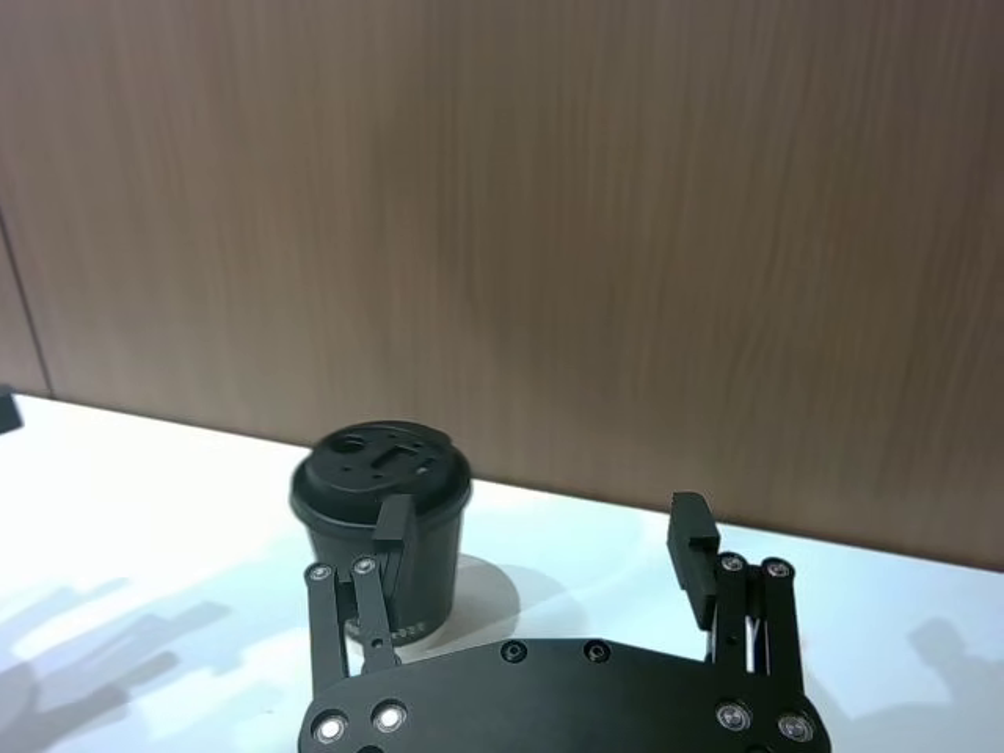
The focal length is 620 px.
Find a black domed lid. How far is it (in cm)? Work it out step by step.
Position in the image: (361, 463)
Opposite edges: (294, 483), (466, 461)
Apparent size = √((466 − 294)² + (483 − 461)²) = 173 px
Physical size ≈ 8.4 cm
Distance from the camera = focal length × physical size / apparent size = 620 × 8.4 / 173 = 30.1 cm
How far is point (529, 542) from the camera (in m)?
0.412
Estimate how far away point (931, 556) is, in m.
0.399
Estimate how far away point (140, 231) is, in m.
0.502
